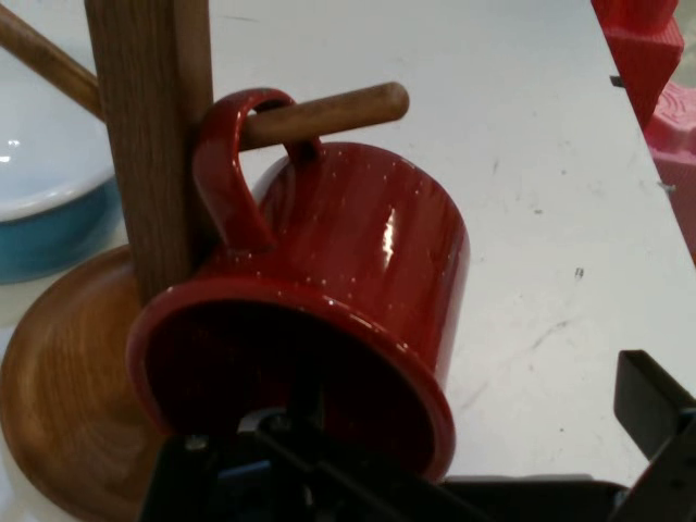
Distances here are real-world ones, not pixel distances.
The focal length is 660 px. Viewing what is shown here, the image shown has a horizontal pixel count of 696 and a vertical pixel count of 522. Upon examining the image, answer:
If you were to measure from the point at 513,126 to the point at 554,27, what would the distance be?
0.536 feet

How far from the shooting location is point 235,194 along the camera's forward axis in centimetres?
17.6

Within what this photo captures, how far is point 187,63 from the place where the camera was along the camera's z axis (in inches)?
6.72

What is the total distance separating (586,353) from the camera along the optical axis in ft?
1.080

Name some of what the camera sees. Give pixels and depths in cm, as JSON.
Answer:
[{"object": "handle", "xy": [223, 164], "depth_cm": 17.5}, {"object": "low peg", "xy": [337, 108], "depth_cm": 17.8}]

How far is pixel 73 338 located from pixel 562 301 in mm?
242

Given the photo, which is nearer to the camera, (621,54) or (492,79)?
(492,79)

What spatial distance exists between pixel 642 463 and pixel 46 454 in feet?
0.810

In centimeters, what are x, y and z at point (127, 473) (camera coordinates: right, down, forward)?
(-8.5, 8.2, 25.5)

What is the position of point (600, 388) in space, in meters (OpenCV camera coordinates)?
(0.120, 0.061, 0.315)

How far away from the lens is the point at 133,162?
0.622 feet

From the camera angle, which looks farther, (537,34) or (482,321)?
(537,34)

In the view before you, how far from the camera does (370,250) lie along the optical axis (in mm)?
184

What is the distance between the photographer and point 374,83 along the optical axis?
487 millimetres

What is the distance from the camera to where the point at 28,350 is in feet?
0.914

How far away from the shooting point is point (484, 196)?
40.8 centimetres

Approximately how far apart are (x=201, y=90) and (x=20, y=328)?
6.27 inches

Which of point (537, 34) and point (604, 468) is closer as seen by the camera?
point (604, 468)
